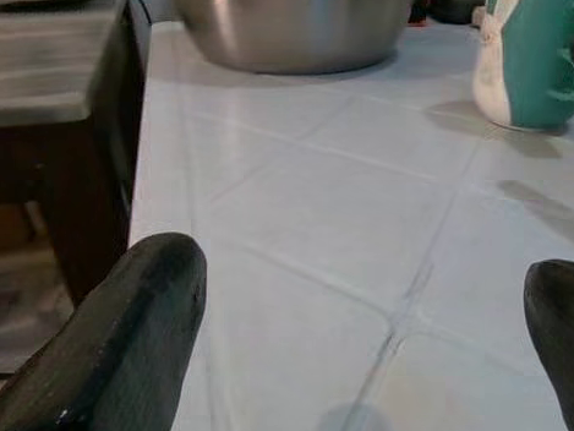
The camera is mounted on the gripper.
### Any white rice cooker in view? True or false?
False

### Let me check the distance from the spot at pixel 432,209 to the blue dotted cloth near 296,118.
Blue dotted cloth not found

